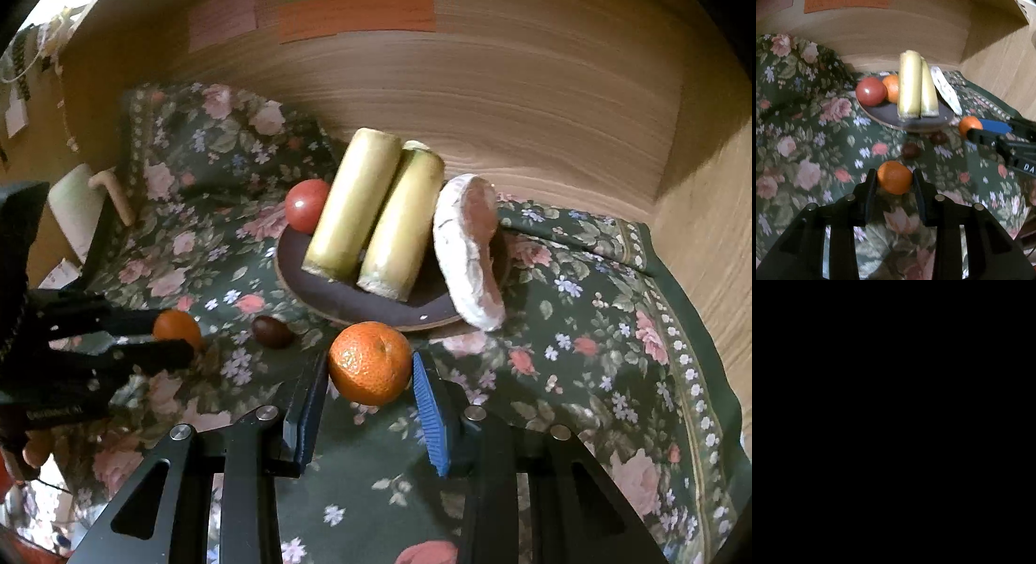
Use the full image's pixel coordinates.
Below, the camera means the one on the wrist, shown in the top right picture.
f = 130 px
**teleop here, will the orange at pixel (894, 177) fit between the pads at 20 mm open?
A) Yes B) No**
B) No

**Work out whether the orange at pixel (894, 177) or the cloth at pixel (788, 129) is the more distant one.
A) the cloth B) the orange**
A) the cloth

